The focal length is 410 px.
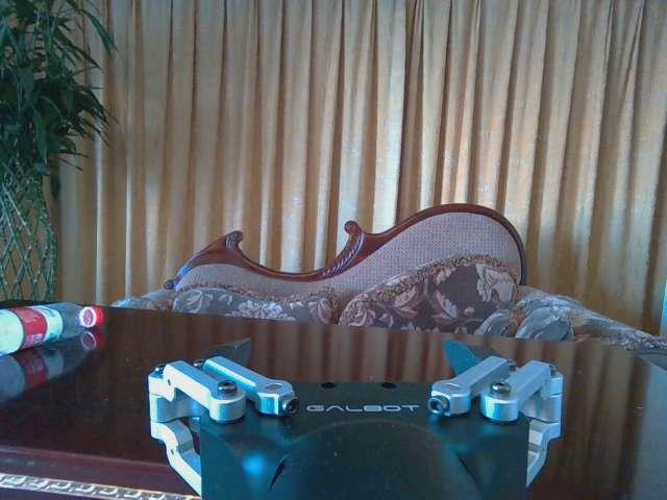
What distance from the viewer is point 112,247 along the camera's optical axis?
2.59m

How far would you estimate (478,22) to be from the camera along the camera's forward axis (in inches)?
91.80

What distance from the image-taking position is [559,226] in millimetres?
2387

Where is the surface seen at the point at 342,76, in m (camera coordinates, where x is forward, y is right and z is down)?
(2.397, 0.079, -1.036)

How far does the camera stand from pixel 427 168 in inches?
94.96

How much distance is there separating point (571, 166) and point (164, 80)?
2488mm

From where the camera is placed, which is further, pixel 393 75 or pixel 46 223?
pixel 393 75

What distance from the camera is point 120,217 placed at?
2.58 meters

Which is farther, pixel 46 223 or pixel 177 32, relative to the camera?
pixel 177 32

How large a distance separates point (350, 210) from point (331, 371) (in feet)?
6.38

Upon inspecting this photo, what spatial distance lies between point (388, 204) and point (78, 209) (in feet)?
6.43

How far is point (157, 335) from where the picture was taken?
647mm

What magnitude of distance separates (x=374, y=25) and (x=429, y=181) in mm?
960

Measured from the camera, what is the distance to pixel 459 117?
2389 millimetres

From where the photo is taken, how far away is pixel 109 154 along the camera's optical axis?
8.368 feet

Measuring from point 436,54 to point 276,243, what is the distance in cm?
145.4

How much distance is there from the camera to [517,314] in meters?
1.47

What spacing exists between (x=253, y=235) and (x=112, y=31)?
1.51m

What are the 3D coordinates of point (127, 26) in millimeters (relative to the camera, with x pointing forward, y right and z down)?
(2460, -1225, -1376)

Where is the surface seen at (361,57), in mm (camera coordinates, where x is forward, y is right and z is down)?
(2364, 187, -1133)

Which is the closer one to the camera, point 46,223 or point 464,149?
point 46,223
